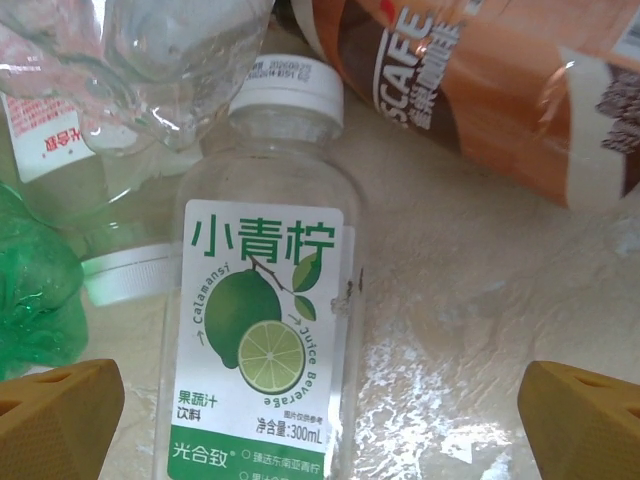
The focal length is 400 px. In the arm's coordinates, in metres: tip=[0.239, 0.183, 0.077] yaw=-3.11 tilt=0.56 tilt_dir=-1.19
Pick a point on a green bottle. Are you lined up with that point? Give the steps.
Green bottle: pixel (43, 320)
Spot straight below the gripper: (338, 354)
Error right in the picture ~ -0.089 m
Error up in the picture ~ 0.010 m
Picture right, in the arm's axes = (cos(yaw), sin(yaw)) = (cos(-3.11), sin(-3.11)) = (-1.000, -0.032)
Picture up, in the arm's axes = (-sin(yaw), cos(yaw)) = (0.032, -1.000)
Move = error right * picture right + error up * picture up = -0.089 * (-1.000, -0.032) + 0.010 * (0.032, -1.000) = (0.089, -0.007) m
Target = tip + move = (0.239, 0.183) + (0.089, -0.007) = (0.328, 0.176) m
Distance to move = sqrt(0.089**2 + (-0.007)**2) = 0.089 m
Lined up (within 0.02 m)? 0.089 >= 0.02, so no
